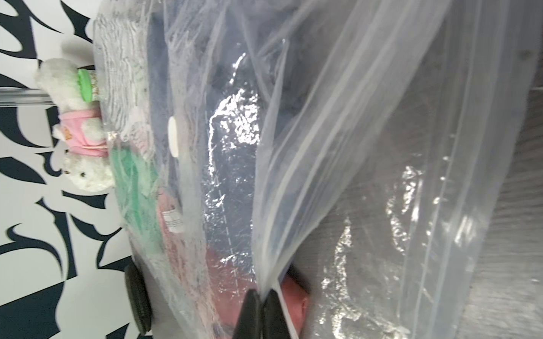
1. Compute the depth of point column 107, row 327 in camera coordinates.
27.7 inches
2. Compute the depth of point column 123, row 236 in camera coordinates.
30.4 inches
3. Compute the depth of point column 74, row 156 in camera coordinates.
24.7 inches
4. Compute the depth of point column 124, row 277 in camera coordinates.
28.4 inches
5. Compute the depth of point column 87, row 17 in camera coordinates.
20.5 inches
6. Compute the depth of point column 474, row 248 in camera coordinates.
5.1 inches
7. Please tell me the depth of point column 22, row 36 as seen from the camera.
20.5 inches
